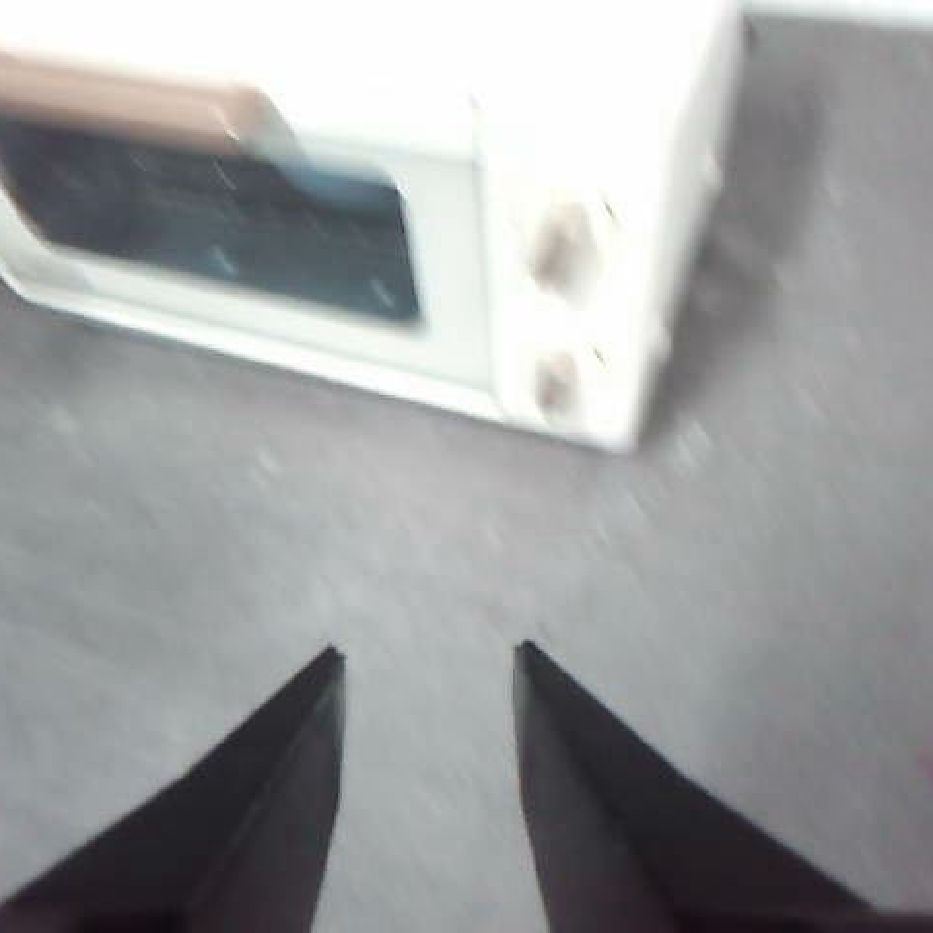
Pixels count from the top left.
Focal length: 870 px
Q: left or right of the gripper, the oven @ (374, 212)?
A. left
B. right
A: A
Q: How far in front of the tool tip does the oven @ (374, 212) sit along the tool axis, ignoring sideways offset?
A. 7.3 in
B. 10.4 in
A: B
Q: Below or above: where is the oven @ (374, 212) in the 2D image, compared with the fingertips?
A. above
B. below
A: A
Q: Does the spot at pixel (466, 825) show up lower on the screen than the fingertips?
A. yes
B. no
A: A
